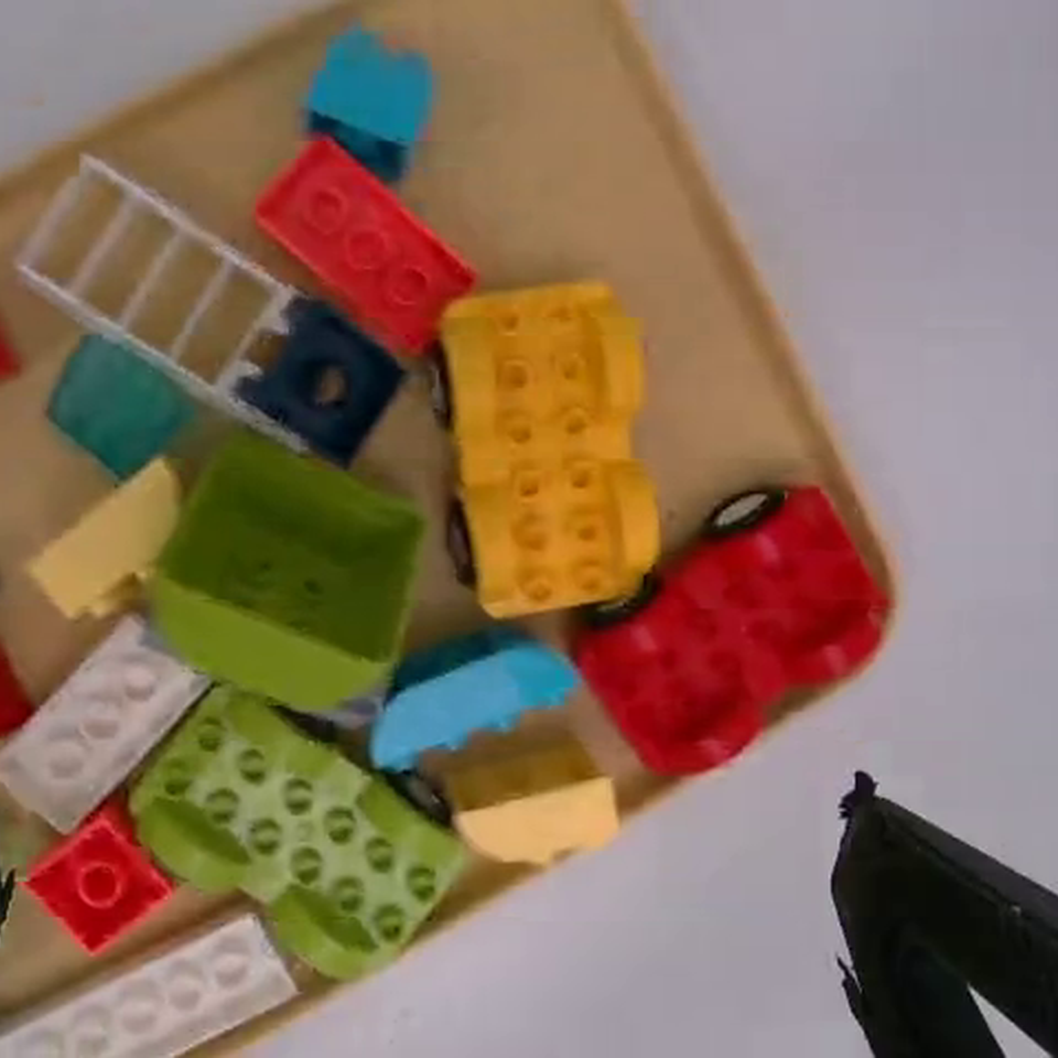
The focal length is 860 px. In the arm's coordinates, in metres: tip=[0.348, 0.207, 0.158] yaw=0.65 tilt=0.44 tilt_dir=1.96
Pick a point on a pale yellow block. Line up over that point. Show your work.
Pale yellow block: at (534, 805)
Spot straight below the gripper: (361, 661)
Error right in the picture: about 0.053 m
Error up in the picture: about -0.052 m
Picture right, in the arm's axes = (cos(yaw), sin(yaw)) = (cos(0.65), sin(0.65)) = (0.796, 0.605)
Picture up, in the arm's axes = (-sin(yaw), cos(yaw)) = (-0.605, 0.796)
Move = error right * picture right + error up * picture up = 0.053 * (0.796, 0.605) + (-0.052) * (-0.605, 0.796) = (0.074, -0.009) m
Target = tip + move = (0.348, 0.207) + (0.074, -0.009) = (0.422, 0.198) m
Distance to move = sqrt(0.074^2 + (-0.009)^2) = 0.075 m
Already lined up (within 0.02 m)? 0.075 >= 0.02, so no
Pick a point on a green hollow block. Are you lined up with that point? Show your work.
Green hollow block: at (289, 563)
Spot straight below the gripper: (361, 661)
Error right in the picture: about -0.019 m
Error up in the picture: about 0.022 m
Picture right, in the arm's axes = (cos(yaw), sin(yaw)) = (cos(0.65), sin(0.65)) = (0.796, 0.605)
Picture up, in the arm's axes = (-sin(yaw), cos(yaw)) = (-0.605, 0.796)
Move = error right * picture right + error up * picture up = -0.019 * (0.796, 0.605) + 0.022 * (-0.605, 0.796) = (-0.028, 0.006) m
Target = tip + move = (0.348, 0.207) + (-0.028, 0.006) = (0.320, 0.213) m
Distance to move = sqrt((-0.028)^2 + 0.006^2) = 0.029 m
Lined up (within 0.02 m)? 0.029 >= 0.02, so no
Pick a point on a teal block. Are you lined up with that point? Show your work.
Teal block: at (474, 691)
Spot straight below the gripper: (361, 661)
Error right in the picture: about 0.035 m
Error up in the picture: about -0.017 m
Picture right, in the arm's axes = (cos(yaw), sin(yaw)) = (cos(0.65), sin(0.65)) = (0.796, 0.605)
Picture up, in the arm's axes = (-sin(yaw), cos(yaw)) = (-0.605, 0.796)
Move = error right * picture right + error up * picture up = 0.035 * (0.796, 0.605) + (-0.017) * (-0.605, 0.796) = (0.038, 0.008) m
Target = tip + move = (0.348, 0.207) + (0.038, 0.008) = (0.386, 0.215) m
Distance to move = sqrt(0.038^2 + 0.008^2) = 0.039 m
Lined up (within 0.02 m)? 0.039 >= 0.02, so no
